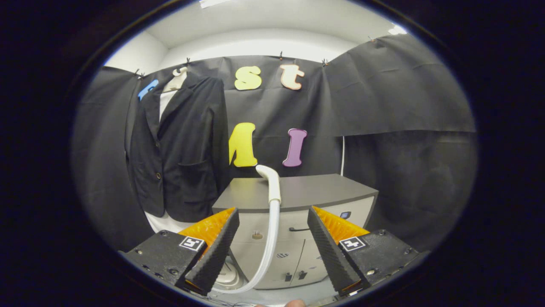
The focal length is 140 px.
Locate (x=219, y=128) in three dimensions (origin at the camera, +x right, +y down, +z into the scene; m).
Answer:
(-0.203, -0.107, 0.450)

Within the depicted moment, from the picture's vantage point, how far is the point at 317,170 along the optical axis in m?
1.02

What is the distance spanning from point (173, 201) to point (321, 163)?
97.8cm

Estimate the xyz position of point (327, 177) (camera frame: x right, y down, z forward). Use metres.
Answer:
(0.250, 0.123, 0.638)

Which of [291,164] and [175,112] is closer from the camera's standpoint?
[175,112]

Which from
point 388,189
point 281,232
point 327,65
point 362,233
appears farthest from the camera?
point 327,65

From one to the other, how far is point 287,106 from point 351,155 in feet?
2.07

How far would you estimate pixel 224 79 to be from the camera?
0.82m

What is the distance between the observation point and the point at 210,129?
425mm

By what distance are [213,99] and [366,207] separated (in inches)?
28.22

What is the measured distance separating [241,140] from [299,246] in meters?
0.75

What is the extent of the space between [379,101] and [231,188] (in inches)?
34.87

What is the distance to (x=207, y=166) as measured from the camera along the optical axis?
426 mm

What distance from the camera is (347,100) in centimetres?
78.2

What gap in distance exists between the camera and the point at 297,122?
96.8 centimetres

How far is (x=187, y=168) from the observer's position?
0.38 metres

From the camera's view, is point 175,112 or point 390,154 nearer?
point 175,112

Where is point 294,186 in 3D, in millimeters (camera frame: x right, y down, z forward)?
(68, 139, 514)

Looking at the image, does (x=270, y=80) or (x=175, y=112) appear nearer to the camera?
(x=175, y=112)

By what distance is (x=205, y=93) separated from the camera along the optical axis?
1.329 ft

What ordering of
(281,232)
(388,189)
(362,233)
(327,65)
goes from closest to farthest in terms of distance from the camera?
(362,233), (281,232), (388,189), (327,65)

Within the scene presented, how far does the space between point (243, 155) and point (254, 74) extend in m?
0.70

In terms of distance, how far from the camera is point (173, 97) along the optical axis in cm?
34.5
